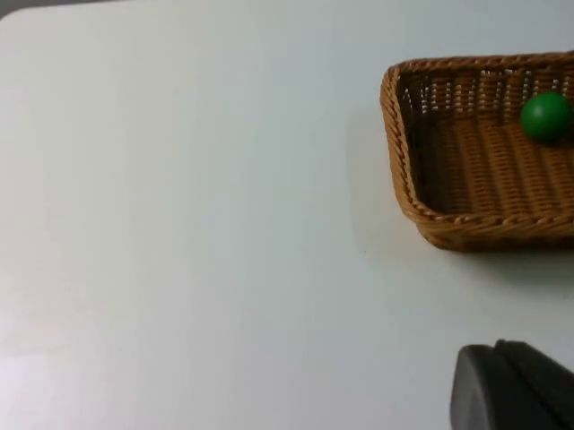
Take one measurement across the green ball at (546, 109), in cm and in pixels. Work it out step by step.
True size ≈ 4.3 cm
Opposite edges: (546, 93), (546, 140)
Size in the image = 140 - 93 = 47 px
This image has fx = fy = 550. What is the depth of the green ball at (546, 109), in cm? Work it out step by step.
Distance from the camera = focal length × true size / size in the image = 550 × 4.3 / 47 = 50.3 cm
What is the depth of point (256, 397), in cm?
39.9
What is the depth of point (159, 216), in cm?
51.2
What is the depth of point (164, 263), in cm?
47.7
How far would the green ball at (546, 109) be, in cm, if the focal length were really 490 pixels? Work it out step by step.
Distance from the camera = focal length × true size / size in the image = 490 × 4.3 / 47 = 44.8 cm
